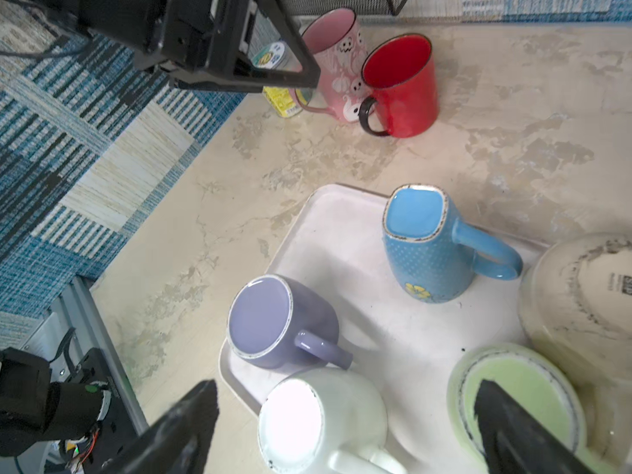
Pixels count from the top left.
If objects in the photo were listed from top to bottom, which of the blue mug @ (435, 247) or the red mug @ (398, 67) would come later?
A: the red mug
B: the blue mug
B
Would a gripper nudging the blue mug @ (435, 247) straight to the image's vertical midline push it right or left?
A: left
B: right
A
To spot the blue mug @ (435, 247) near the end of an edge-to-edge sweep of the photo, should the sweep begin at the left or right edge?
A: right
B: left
B
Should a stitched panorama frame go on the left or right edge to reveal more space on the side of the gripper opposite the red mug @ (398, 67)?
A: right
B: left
B
